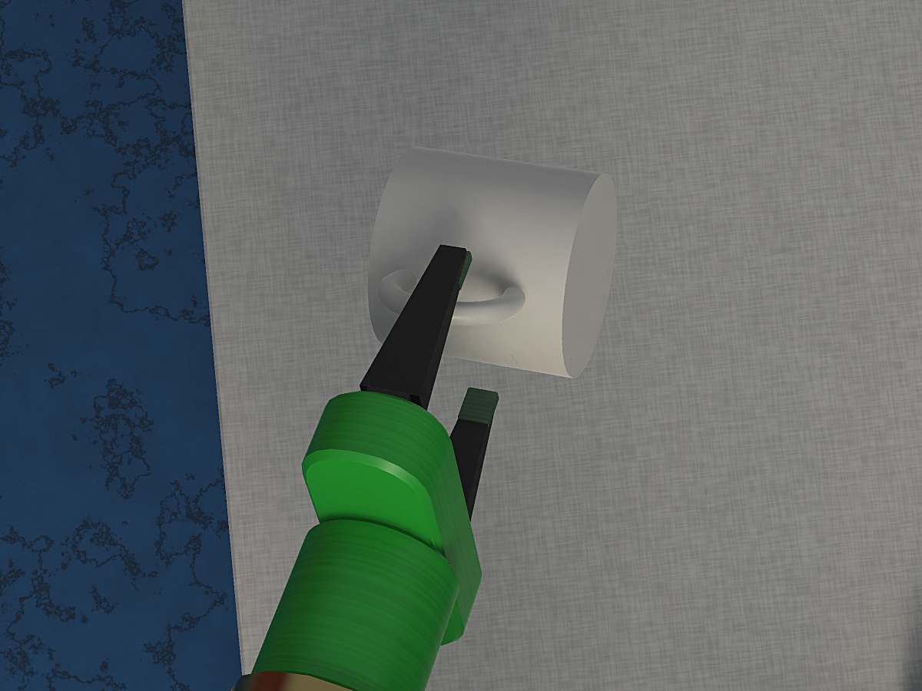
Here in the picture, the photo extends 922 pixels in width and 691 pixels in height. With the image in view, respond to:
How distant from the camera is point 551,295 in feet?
2.712

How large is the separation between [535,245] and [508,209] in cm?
2.1

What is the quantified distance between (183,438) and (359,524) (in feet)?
4.037

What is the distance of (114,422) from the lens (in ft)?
6.480

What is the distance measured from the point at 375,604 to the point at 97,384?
1279mm

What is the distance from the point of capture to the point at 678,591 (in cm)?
117.7

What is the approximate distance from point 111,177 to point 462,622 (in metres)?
1.276

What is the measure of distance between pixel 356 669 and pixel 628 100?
57.9cm

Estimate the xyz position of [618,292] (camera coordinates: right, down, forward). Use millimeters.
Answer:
(95, -32, 1206)

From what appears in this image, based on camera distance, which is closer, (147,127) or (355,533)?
(355,533)

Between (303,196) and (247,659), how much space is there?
27.8cm

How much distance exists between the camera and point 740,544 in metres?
1.182

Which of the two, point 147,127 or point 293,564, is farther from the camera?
point 147,127

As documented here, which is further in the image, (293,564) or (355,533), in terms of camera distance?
(293,564)

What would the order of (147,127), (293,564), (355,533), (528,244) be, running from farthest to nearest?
1. (147,127)
2. (293,564)
3. (528,244)
4. (355,533)

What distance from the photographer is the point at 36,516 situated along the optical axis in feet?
6.429

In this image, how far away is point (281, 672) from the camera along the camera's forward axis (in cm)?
72.7

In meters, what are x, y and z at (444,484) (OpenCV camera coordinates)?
(-0.006, 0.053, 0.761)

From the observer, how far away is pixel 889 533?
1.183 metres

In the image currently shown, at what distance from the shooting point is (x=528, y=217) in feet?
2.732

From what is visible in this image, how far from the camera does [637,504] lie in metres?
1.185

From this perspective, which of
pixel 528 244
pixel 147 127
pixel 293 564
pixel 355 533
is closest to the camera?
pixel 355 533

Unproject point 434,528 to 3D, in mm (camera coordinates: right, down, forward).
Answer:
(-10, 70, 763)
